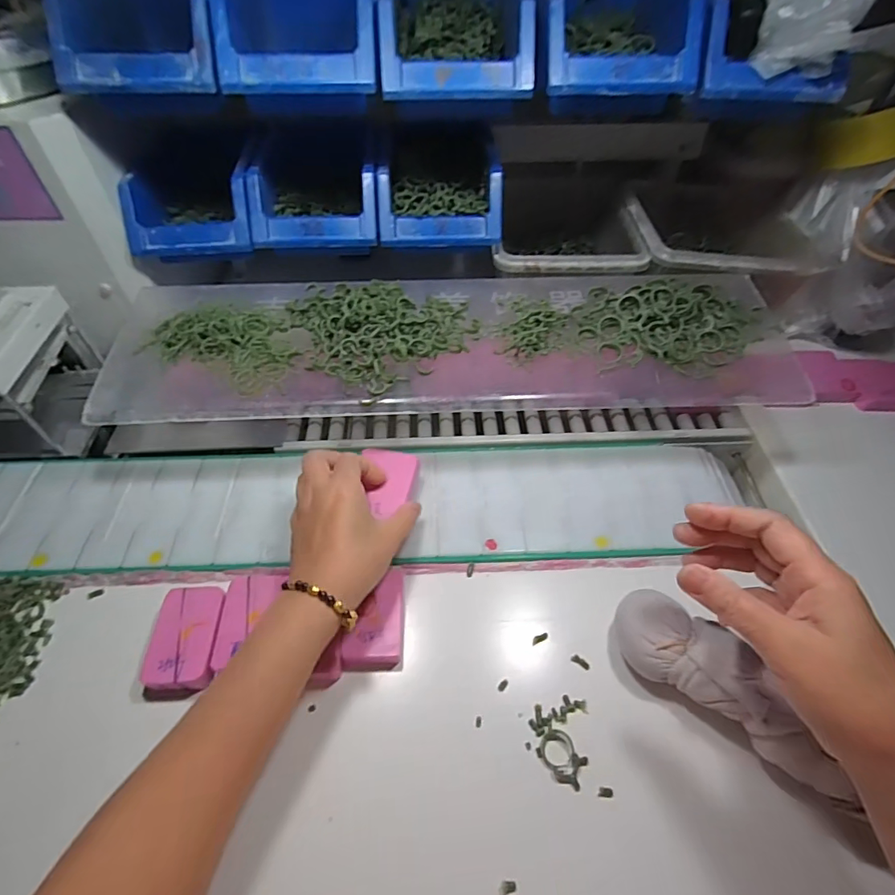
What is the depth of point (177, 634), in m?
0.363
